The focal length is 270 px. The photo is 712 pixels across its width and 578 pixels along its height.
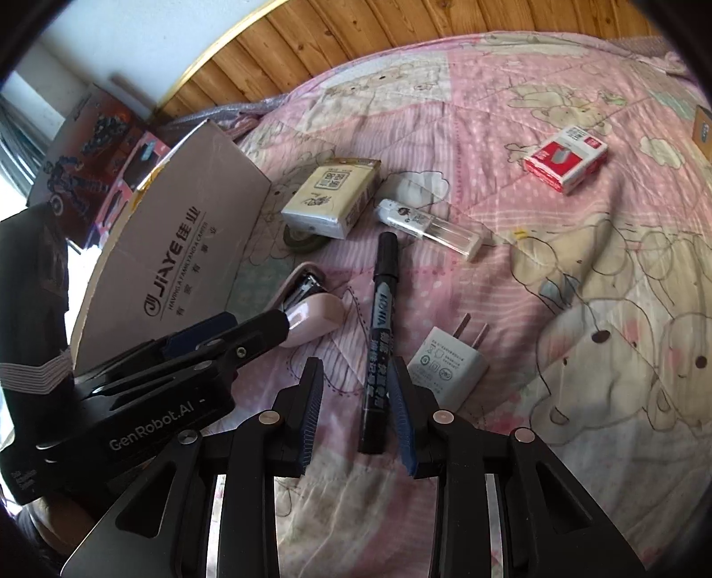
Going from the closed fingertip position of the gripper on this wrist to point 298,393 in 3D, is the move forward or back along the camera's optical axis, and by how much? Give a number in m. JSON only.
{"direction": "back", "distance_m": 0.035}

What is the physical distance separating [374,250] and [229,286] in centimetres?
15.3

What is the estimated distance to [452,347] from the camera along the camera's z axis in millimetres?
119

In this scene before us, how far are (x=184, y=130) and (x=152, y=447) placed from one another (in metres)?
0.824

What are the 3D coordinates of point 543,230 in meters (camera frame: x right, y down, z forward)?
(0.117, -0.039, 0.135)

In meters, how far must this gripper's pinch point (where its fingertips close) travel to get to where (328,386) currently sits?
0.040

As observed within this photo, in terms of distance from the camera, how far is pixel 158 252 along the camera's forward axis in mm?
183

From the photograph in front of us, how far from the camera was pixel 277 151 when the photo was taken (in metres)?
0.357

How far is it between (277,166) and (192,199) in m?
0.158

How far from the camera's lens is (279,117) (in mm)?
448

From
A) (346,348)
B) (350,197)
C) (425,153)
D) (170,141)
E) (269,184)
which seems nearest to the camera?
(346,348)

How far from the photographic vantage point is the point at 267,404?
0.175 meters

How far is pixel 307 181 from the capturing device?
0.694ft

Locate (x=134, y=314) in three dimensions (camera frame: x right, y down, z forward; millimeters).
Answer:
(-167, 15, 161)

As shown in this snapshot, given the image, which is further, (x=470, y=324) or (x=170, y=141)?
(x=170, y=141)

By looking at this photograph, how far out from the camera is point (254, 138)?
0.454 metres

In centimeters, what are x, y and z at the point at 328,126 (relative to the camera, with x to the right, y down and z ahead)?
(-3.2, -22.7, 32.1)

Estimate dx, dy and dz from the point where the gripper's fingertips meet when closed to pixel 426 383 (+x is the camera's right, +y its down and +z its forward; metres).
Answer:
(0.033, 0.004, -0.012)

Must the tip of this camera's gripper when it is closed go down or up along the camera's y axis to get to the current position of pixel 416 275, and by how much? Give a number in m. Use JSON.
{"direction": "up", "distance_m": 0.048}

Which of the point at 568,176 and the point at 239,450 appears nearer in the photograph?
the point at 239,450

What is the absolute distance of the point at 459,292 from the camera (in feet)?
0.480

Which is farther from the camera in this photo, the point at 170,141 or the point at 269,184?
the point at 170,141

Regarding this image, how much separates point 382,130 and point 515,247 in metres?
0.200

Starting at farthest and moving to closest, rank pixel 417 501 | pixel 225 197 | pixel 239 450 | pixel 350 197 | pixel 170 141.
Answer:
pixel 170 141 → pixel 225 197 → pixel 350 197 → pixel 417 501 → pixel 239 450

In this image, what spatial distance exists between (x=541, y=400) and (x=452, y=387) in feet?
0.157

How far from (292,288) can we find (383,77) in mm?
387

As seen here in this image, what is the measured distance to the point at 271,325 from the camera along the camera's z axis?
5.45 inches
